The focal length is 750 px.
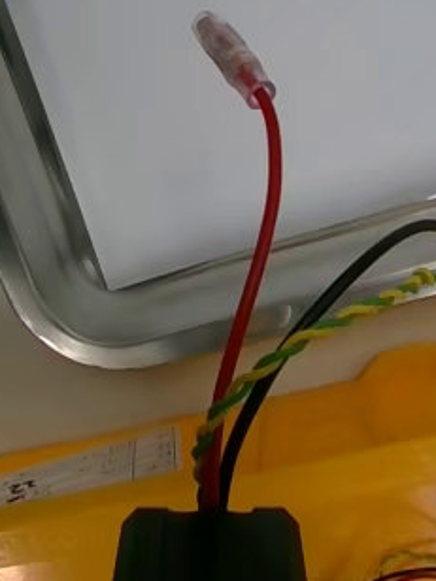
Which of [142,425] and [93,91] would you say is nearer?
[93,91]

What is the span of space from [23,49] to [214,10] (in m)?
0.07

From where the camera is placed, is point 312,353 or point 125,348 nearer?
point 125,348

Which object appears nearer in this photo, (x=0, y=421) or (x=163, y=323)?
(x=163, y=323)

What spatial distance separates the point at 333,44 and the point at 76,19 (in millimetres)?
87

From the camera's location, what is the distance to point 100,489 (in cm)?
25.1

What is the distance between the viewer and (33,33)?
24.3 centimetres

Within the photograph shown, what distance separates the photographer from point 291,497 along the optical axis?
0.23 metres

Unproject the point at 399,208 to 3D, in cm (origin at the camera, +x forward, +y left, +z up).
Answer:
(26.2, -6.4, 2.9)

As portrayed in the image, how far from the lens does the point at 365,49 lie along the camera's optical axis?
240mm

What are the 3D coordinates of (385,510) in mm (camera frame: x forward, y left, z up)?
(319, -68, -87)

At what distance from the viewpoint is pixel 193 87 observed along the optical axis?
0.25 meters

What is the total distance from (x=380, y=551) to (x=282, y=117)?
188mm

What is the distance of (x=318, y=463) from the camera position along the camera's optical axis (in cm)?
23.2

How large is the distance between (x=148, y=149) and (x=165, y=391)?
101mm

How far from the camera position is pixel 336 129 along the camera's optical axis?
0.826 feet

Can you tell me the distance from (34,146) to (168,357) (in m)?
0.09

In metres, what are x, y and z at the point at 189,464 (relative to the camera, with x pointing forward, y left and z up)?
(0.257, 0.009, -0.056)

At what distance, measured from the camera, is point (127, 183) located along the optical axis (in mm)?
264

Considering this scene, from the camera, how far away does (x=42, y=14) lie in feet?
0.79

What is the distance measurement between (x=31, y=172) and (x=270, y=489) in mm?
128
